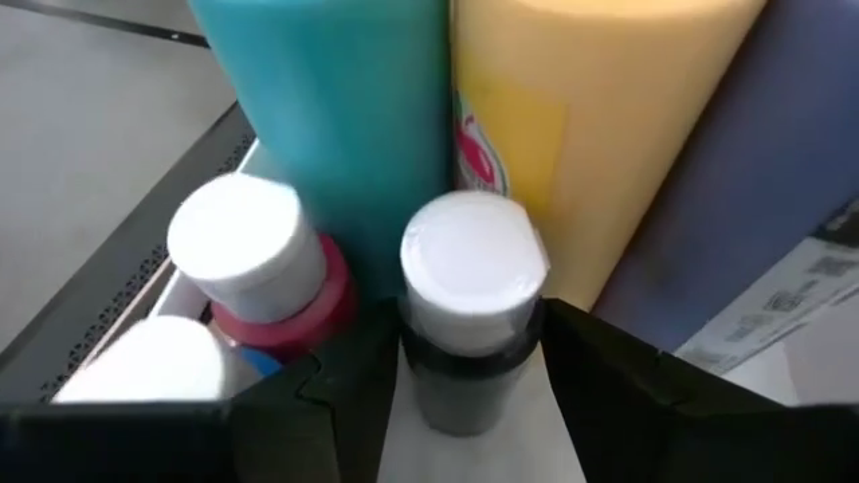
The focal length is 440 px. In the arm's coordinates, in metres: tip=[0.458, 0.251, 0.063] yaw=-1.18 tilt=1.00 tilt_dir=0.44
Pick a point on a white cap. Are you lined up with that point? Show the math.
White cap: pixel (473, 270)
Spot straight below the gripper: (473, 321)
Error right in the picture ~ 0.000 m
Error up in the picture ~ -0.009 m, ignoring height (the point only appears above the landing spot because of the viewpoint)
Picture right, in the arm's axes = (cos(yaw), sin(yaw)) = (cos(-1.18), sin(-1.18)) = (0.381, -0.925)
Picture up, in the arm's axes = (-sin(yaw), cos(yaw)) = (0.925, 0.381)
Move = error right * picture right + error up * picture up = 0.000 * (0.381, -0.925) + (-0.009) * (0.925, 0.381) = (-0.008, -0.003) m
Goal = tip + move = (0.458, 0.251) + (-0.008, -0.003) = (0.450, 0.248) m
Length of the move = sqrt((-0.008)**2 + (-0.003)**2) = 0.009 m
Lined up (within 0.02 m)? 0.009 < 0.02, so yes
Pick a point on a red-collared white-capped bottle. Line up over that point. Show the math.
Red-collared white-capped bottle: pixel (248, 248)
Spot straight below the gripper: (473, 321)
Error right in the picture ~ -0.041 m
Error up in the picture ~ -0.004 m
Picture right, in the arm's axes = (cos(yaw), sin(yaw)) = (cos(-1.18), sin(-1.18)) = (0.381, -0.925)
Picture up, in the arm's axes = (-sin(yaw), cos(yaw)) = (0.925, 0.381)
Move = error right * picture right + error up * picture up = -0.041 * (0.381, -0.925) + (-0.004) * (0.925, 0.381) = (-0.019, 0.036) m
Goal = tip + move = (0.458, 0.251) + (-0.019, 0.036) = (0.439, 0.287) m
Length of the move = sqrt((-0.019)**2 + 0.036**2) = 0.041 m
Lined up to begin with (within 0.02 m)? 0.041 >= 0.02, so no
